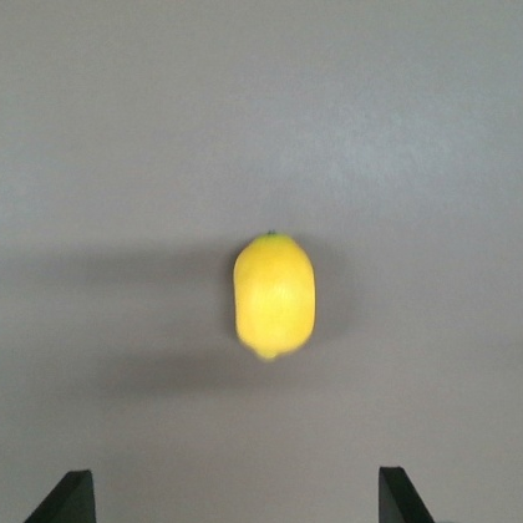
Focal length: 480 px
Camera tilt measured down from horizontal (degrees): 83
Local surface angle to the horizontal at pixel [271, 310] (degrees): 4
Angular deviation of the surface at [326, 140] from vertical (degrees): 90
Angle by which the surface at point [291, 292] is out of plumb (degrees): 65
